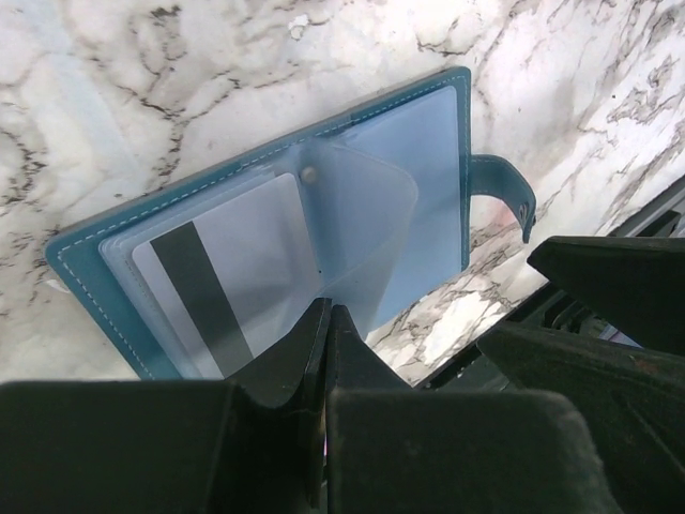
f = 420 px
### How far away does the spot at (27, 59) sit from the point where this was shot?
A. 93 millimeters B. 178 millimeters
A. 93 millimeters

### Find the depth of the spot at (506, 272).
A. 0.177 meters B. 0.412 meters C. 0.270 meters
C. 0.270 meters

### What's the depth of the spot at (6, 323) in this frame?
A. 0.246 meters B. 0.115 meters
B. 0.115 meters

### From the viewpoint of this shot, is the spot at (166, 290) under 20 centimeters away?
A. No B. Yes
B. Yes

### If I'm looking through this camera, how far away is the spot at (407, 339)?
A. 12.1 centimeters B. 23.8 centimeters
B. 23.8 centimeters

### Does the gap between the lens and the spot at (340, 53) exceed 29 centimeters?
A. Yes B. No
B. No

